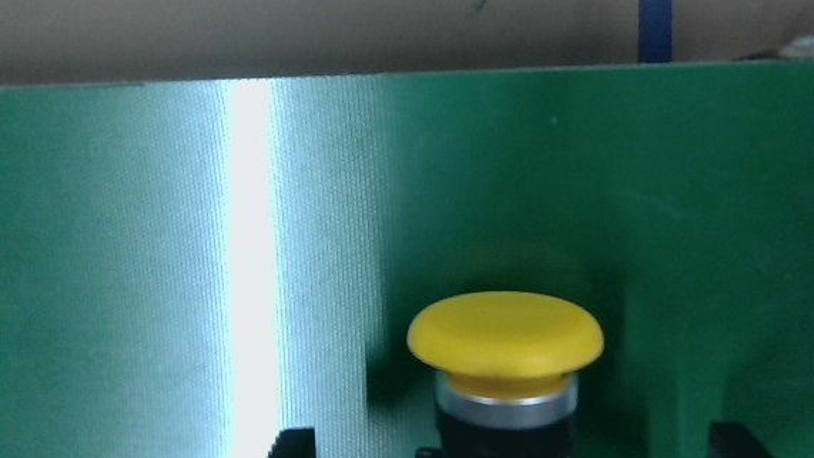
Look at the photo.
Prompt: What is the real-world size of the yellow button near [508, 345] at its longest? Answer in a sentence.
Response: A ruler laid along the yellow button near [508, 345] would read about 0.041 m.

